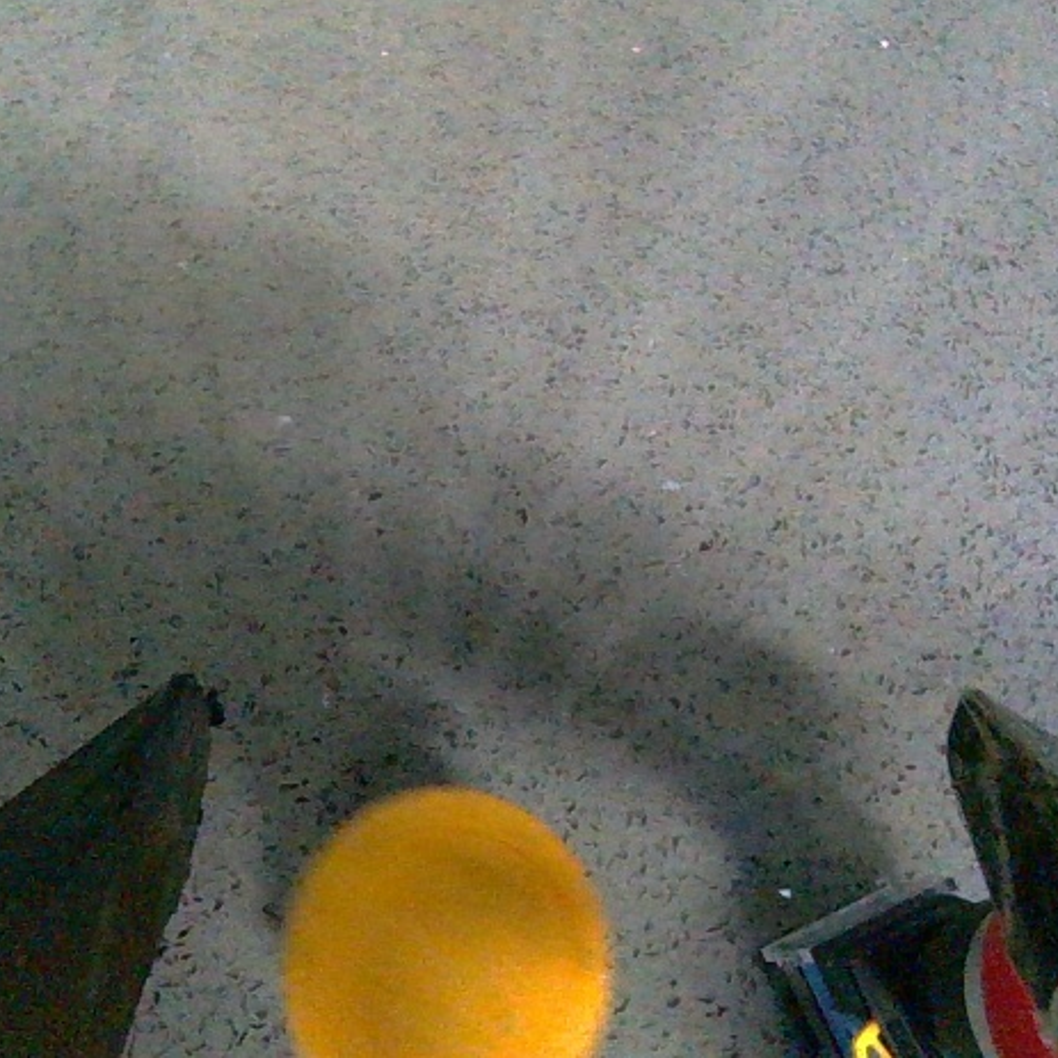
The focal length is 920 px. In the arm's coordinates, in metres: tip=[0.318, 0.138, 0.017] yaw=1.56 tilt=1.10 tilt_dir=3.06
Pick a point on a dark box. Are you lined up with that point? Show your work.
Dark box: pixel (892, 979)
Spot straight below the gripper: (463, 873)
Error right in the picture ≈ 0.063 m
Error up in the picture ≈ -0.020 m
Picture right, in the arm's axes = (cos(yaw), sin(yaw)) = (cos(1.56), sin(1.56)) = (0.011, 1.000)
Picture up, in the arm's axes = (-sin(yaw), cos(yaw)) = (-1.000, 0.011)
Move = error right × picture right + error up × picture up = 0.063 × (0.011, 1.000) + (-0.020) × (-1.000, 0.011) = (0.021, 0.063) m
Goal = tip + move = (0.318, 0.138) + (0.021, 0.063) = (0.339, 0.201) m
Length of the move = √(0.021² + 0.063²) = 0.066 m
Lined up (within 0.02 m)? 0.066 ≥ 0.02, so no
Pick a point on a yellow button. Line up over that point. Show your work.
Yellow button: pixel (446, 922)
Spot straight below the gripper: (463, 873)
Error right in the picture ≈ -0.011 m
Error up in the picture ≈ -0.019 m
Picture right, in the arm's axes = (cos(yaw), sin(yaw)) = (cos(1.56), sin(1.56)) = (0.011, 1.000)
Picture up, in the arm's axes = (-sin(yaw), cos(yaw)) = (-1.000, 0.011)
Move = error right × picture right + error up × picture up = -0.011 × (0.011, 1.000) + (-0.019) × (-1.000, 0.011) = (0.019, -0.011) m
Goal = tip + move = (0.318, 0.138) + (0.019, -0.011) = (0.337, 0.127) m
Length of the move = √(0.019² + (-0.011)²) = 0.022 m
Lined up already (within 0.02 m)? 0.022 ≥ 0.02, so no
